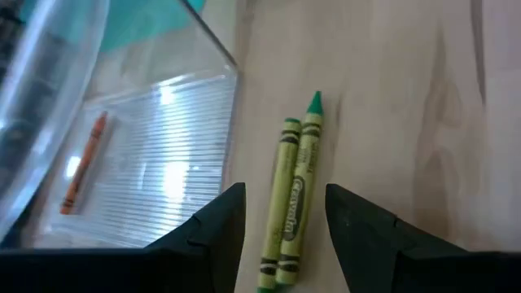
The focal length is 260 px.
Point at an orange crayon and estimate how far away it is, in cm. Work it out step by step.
Location: (96, 131)
Opposite edges: (64, 214), (104, 111)
Size in the image = sqrt((104 - 64)**2 + (214 - 111)**2) = 110 px
Actual size ~ 9.8 cm
Distance from the camera = focal length * actual size / size in the image = 260 * 9.8 / 110 = 23.2 cm
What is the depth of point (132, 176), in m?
0.20
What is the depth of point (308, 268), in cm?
11.4
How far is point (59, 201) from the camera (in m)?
0.24
